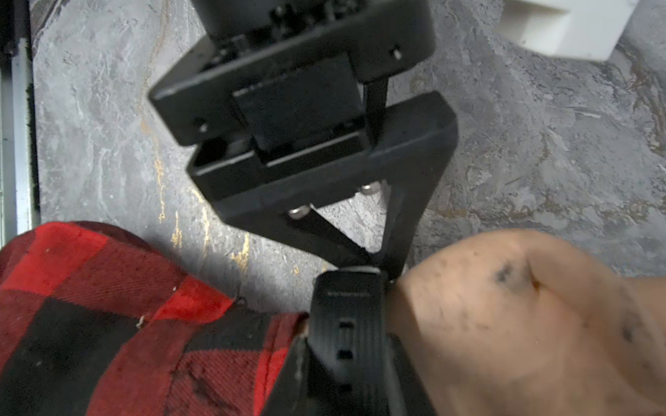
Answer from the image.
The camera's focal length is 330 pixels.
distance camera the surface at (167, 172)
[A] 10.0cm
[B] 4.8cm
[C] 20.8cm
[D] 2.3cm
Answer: C
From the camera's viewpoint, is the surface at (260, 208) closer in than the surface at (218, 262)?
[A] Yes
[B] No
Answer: A
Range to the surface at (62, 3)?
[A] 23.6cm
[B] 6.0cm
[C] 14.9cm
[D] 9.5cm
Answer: A
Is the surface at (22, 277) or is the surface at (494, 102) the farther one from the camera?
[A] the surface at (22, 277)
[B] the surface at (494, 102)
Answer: B
